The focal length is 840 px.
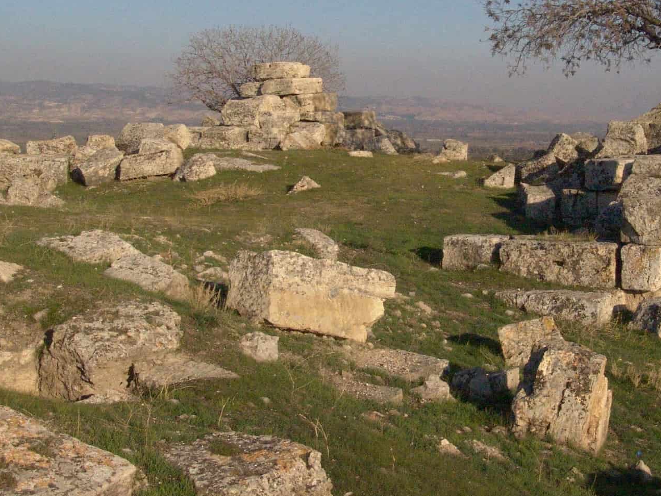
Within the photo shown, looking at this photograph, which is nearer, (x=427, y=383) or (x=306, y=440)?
(x=306, y=440)

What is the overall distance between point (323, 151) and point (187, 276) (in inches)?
688

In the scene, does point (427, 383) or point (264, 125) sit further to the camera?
point (264, 125)

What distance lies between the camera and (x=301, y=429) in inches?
279

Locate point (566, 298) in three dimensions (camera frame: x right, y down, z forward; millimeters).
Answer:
(3659, 794, 12761)

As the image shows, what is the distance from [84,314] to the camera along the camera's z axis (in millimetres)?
8747

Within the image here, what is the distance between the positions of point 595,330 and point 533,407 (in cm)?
432

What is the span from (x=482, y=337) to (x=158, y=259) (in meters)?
4.55

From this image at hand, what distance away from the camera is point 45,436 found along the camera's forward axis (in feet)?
18.0

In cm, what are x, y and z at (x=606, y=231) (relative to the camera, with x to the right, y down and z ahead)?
(548, -32, 1618)

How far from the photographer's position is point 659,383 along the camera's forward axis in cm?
1010

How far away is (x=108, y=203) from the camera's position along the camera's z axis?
868 inches

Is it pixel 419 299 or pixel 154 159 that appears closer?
pixel 419 299

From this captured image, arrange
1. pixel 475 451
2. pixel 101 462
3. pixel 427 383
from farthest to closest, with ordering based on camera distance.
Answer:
pixel 427 383, pixel 475 451, pixel 101 462

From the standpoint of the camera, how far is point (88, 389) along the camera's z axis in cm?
814

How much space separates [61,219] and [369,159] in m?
13.9

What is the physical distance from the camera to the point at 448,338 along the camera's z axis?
11427 millimetres

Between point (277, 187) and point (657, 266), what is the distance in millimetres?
12523

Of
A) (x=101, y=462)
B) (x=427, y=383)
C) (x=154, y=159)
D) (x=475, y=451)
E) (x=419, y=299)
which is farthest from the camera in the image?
(x=154, y=159)

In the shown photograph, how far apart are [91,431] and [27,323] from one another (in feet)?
9.82

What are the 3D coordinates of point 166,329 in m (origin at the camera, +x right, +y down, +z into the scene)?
(-1.58, 0.79, 8.61)

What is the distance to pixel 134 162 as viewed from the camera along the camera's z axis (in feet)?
79.7

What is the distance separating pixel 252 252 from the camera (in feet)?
41.7
